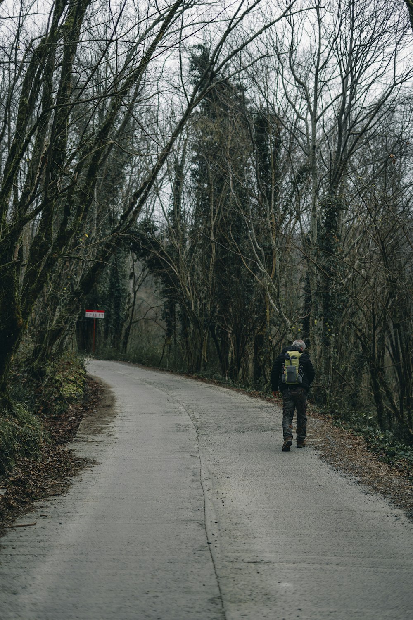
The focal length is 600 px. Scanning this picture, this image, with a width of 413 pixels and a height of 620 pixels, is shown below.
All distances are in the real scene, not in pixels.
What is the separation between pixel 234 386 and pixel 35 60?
1682cm

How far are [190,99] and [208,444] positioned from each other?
32.3 ft

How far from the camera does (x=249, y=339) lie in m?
25.5

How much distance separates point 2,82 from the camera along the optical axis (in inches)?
508

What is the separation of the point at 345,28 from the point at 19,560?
16.6 m

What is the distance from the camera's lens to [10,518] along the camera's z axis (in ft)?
20.5

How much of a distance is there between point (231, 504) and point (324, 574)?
7.64ft

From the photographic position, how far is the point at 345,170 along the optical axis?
18375 mm

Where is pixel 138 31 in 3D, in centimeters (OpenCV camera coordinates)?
(-114, -466, 1012)

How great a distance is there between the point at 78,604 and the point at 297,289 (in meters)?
21.9

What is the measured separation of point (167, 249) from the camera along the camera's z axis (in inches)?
1242

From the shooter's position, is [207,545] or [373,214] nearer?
[207,545]

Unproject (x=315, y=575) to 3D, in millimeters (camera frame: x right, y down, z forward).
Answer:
(834, 2033, 4633)

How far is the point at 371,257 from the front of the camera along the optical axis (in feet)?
59.5

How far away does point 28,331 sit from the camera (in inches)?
690

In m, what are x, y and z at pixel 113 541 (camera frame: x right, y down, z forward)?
(-0.84, 2.10, 5.49)

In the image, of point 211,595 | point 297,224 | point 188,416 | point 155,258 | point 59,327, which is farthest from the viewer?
point 155,258

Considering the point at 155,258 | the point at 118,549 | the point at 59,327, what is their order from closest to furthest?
the point at 118,549, the point at 59,327, the point at 155,258

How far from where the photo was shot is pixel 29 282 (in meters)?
11.8

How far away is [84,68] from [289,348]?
606 centimetres

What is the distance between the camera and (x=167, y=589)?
4.33m

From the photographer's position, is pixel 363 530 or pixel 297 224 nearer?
pixel 363 530
